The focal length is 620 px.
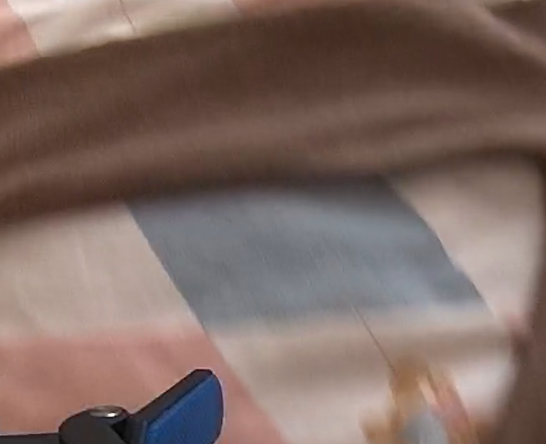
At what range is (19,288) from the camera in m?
0.28

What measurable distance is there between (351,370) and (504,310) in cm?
8.4

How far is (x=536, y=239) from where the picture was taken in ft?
1.01

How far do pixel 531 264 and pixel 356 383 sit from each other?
11.2cm

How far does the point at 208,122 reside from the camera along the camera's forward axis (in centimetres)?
31.2

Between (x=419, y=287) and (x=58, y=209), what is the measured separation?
18.0 cm

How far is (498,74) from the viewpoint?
1.095 ft

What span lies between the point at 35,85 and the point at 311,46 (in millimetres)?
153

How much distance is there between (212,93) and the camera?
320mm

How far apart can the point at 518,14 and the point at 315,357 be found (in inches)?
9.69

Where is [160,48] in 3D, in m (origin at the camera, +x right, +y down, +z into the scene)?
(-0.063, -0.093, 0.328)

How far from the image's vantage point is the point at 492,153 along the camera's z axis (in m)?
0.32

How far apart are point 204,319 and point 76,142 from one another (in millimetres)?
112

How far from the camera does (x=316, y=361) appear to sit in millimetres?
277

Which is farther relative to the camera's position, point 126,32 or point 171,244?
point 126,32

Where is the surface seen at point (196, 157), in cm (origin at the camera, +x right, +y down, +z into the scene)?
(-3.7, -3.1, 30.1)

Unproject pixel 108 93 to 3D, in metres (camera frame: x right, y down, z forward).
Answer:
(-0.088, -0.066, 0.317)

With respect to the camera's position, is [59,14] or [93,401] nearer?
[93,401]

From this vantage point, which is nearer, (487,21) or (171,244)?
(171,244)

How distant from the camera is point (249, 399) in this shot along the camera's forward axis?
0.27m

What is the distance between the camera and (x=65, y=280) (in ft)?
0.93
